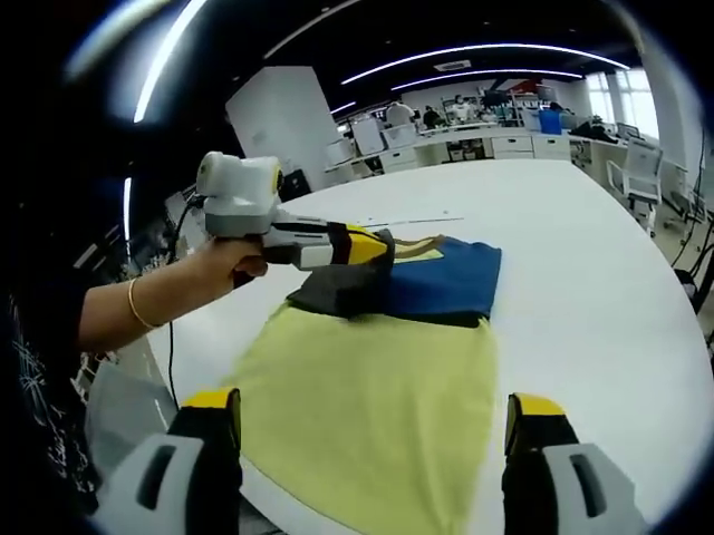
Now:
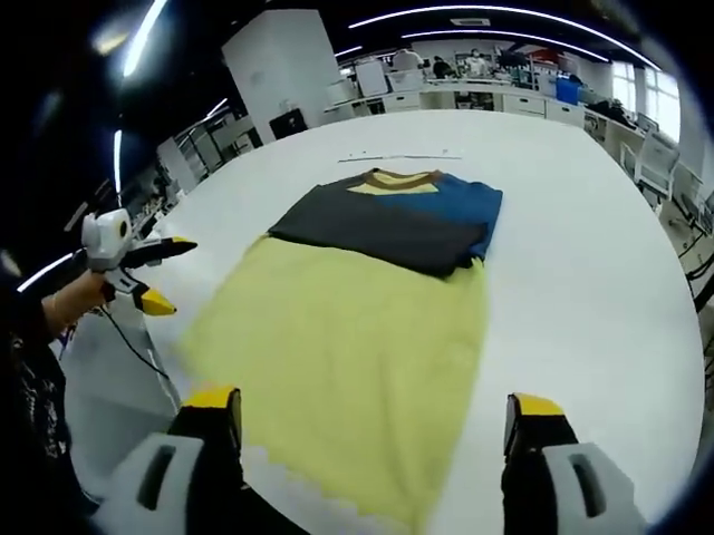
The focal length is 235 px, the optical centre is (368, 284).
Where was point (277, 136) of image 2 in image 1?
[282, 198]
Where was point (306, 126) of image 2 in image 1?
[309, 188]
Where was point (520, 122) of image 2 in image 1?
[512, 166]
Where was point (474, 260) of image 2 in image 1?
[481, 320]
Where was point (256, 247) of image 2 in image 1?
[276, 318]
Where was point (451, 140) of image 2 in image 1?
[449, 199]
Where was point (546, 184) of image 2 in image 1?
[540, 230]
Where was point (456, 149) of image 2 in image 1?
[455, 208]
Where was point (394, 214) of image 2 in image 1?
[405, 281]
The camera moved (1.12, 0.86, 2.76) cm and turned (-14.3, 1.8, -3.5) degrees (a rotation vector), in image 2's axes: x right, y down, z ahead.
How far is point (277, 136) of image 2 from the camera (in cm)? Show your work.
Match in image 1: (282, 198)
Lens distortion: too large to triangulate
Depth ~ 232.4 cm
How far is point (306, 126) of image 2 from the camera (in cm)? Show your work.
Match in image 1: (309, 188)
Lens distortion: too large to triangulate
Depth ~ 222.5 cm
